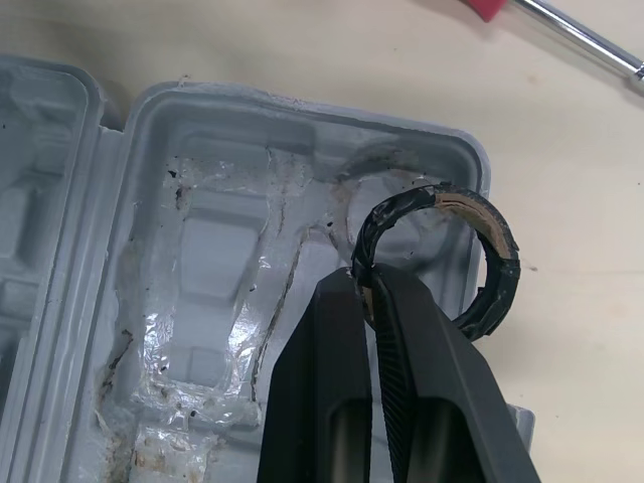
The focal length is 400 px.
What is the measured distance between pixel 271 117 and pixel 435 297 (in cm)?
8.4

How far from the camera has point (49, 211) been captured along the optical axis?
0.142m

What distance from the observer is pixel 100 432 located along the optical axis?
5.08 inches

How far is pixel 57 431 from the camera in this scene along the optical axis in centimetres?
12.6

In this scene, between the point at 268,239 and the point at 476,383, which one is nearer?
the point at 476,383

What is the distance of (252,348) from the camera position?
0.142 meters

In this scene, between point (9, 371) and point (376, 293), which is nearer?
point (376, 293)

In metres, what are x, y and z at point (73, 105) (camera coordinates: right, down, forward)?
(-0.085, -0.046, 0.131)

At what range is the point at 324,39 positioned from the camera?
0.159 m

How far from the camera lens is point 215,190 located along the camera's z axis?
148 mm

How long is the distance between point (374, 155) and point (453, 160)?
0.089ft

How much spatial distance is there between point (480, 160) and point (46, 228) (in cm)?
15.5

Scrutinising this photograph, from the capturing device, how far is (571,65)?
16.1 cm

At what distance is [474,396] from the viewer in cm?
6.0

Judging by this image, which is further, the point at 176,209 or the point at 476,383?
the point at 176,209

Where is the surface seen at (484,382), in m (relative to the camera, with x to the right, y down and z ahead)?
(0.026, 0.023, 0.063)

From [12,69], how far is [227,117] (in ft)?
0.232
